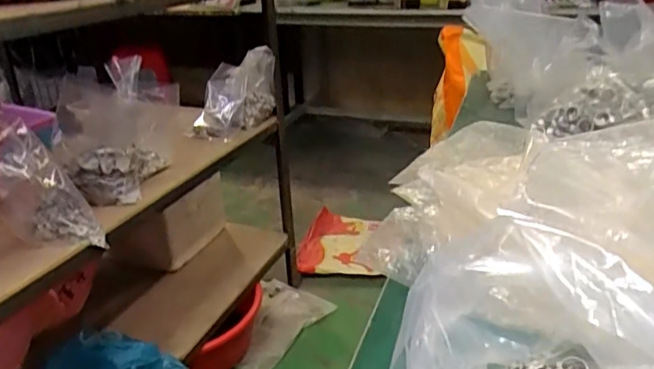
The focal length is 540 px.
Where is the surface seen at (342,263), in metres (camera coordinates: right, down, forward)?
(0.051, 0.265, 1.814)

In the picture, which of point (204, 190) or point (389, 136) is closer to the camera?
point (204, 190)

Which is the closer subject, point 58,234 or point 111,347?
point 58,234

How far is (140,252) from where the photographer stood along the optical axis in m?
1.526

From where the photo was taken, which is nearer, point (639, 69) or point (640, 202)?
point (640, 202)

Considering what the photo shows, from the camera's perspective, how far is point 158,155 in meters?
1.196

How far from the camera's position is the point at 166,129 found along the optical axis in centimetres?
124.4

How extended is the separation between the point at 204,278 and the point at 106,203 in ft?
1.650

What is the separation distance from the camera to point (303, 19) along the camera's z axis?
1.631 meters

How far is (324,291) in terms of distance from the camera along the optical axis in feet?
5.612

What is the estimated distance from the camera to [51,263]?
2.917 feet

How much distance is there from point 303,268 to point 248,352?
394mm

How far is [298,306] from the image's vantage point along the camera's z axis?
1658 mm

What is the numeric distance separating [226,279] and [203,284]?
0.218 ft

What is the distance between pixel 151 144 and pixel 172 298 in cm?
43.7

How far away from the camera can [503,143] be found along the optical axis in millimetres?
768

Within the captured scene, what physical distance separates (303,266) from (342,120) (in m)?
1.002

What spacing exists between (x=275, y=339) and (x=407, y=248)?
107.5cm

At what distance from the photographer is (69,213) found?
0.962 metres

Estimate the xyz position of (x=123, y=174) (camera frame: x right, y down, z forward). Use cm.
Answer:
(-38.3, -1.8, 102.1)

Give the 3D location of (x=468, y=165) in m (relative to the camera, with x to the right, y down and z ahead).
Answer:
(0.191, -0.026, 0.732)

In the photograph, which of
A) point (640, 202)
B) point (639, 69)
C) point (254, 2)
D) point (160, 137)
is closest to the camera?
point (640, 202)

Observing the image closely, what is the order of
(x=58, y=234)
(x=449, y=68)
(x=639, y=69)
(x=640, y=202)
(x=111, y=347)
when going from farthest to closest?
(x=449, y=68), (x=111, y=347), (x=58, y=234), (x=639, y=69), (x=640, y=202)
